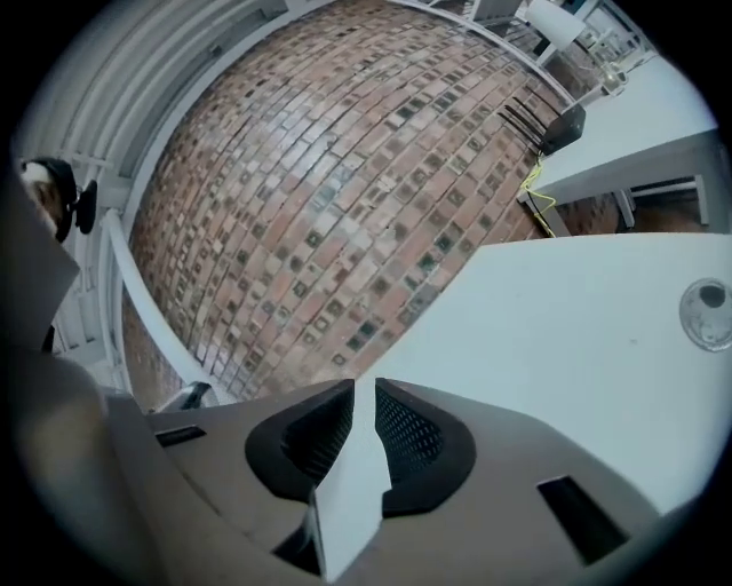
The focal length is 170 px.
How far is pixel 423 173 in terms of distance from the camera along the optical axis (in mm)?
513

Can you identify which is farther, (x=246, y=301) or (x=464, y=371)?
(x=246, y=301)

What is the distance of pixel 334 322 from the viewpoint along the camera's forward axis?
62.5 cm

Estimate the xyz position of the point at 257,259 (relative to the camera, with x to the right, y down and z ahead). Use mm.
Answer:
(-418, -138, 603)

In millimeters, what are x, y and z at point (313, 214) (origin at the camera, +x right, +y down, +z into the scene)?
(-181, -281, 562)

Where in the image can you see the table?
[572, 331]

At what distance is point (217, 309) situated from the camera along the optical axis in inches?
25.89

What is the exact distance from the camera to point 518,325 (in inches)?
9.33

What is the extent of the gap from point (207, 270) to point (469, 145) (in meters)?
1.217

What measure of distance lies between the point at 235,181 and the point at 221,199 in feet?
0.334

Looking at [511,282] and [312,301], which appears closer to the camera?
[511,282]

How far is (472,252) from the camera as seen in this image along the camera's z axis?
55.0 centimetres

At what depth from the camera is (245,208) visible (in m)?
0.571

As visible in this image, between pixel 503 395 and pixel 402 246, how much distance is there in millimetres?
490

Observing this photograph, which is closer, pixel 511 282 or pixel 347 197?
pixel 511 282

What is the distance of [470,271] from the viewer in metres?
0.503

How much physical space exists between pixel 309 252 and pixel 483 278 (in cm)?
55.6

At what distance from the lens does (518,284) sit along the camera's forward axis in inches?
11.42
